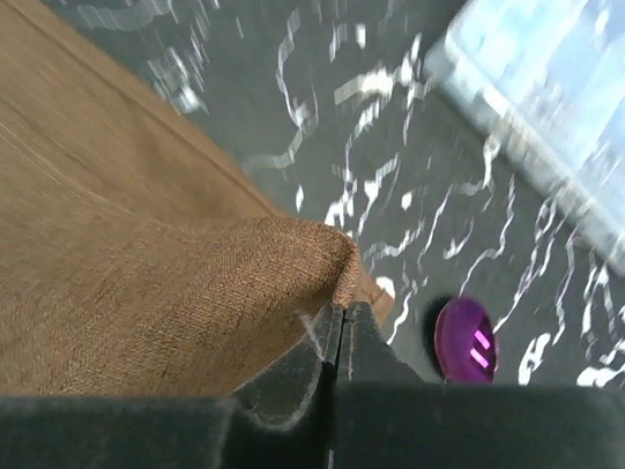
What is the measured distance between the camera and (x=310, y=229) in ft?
0.633

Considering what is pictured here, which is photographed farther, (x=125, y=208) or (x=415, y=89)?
(x=415, y=89)

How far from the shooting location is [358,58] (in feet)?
0.870

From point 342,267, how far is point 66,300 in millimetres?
102

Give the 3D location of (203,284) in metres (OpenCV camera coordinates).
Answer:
(-0.040, 0.019, 0.193)

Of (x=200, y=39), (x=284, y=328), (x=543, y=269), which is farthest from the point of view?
(x=543, y=269)

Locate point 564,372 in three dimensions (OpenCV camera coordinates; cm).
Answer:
(15.5, 8.5, 28.9)

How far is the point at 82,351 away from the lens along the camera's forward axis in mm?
189

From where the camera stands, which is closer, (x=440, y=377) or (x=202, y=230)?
(x=202, y=230)

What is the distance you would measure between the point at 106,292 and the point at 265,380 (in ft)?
0.417

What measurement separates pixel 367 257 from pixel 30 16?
0.177 meters

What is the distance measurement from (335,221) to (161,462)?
0.223 meters

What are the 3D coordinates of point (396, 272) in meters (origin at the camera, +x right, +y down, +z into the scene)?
(0.045, 0.020, 0.261)

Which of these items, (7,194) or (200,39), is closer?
(7,194)

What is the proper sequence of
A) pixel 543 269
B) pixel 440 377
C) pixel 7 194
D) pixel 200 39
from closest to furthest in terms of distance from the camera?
1. pixel 7 194
2. pixel 200 39
3. pixel 440 377
4. pixel 543 269

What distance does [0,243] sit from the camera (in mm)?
203

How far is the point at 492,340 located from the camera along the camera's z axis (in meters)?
0.266

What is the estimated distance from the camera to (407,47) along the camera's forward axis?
0.275 metres

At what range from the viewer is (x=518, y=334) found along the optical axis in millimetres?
281

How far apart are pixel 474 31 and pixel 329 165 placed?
0.340ft

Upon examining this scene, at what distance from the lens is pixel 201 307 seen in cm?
19.0

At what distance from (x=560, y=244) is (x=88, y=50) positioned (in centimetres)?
27.2

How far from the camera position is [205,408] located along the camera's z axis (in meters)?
0.034
